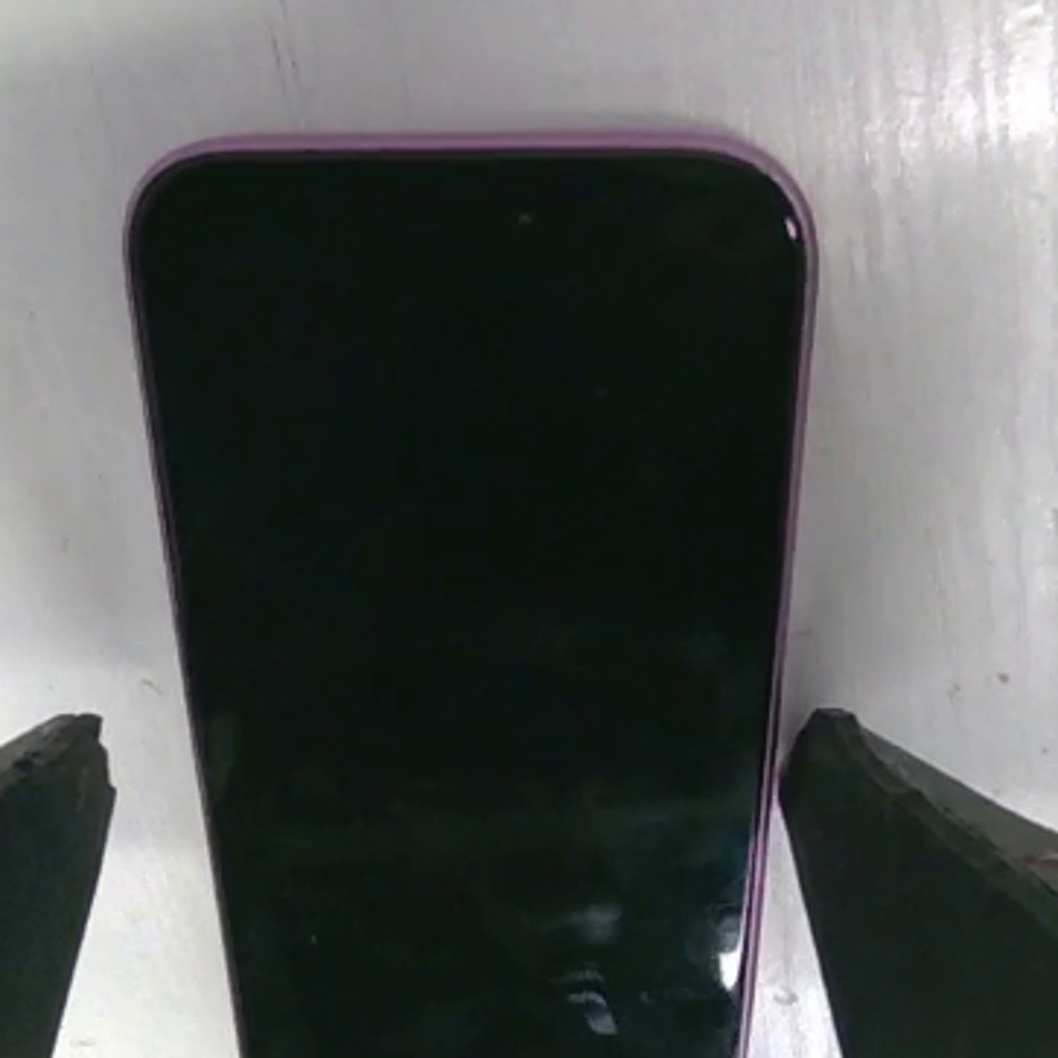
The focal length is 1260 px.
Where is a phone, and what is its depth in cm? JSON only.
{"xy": [479, 327], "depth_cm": 13.2}
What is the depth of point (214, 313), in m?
0.136
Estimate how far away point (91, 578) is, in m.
0.161
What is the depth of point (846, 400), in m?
0.135
